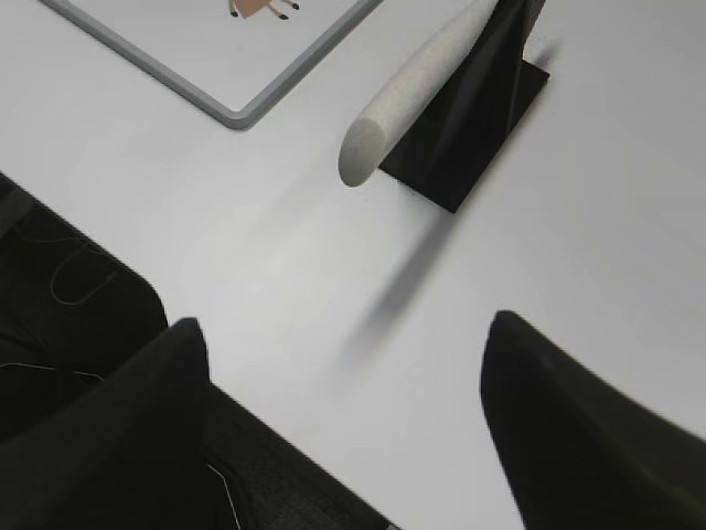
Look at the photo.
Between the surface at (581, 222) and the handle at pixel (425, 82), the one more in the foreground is the handle at pixel (425, 82).
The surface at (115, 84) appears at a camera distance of 40.3 centimeters.
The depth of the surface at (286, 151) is 39.3 centimeters.
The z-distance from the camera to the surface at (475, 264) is 36.8 centimeters.
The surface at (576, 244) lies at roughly 38.0 centimeters from the camera.
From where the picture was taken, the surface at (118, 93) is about 40.0 centimeters away.
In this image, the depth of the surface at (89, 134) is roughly 38.3 centimeters.
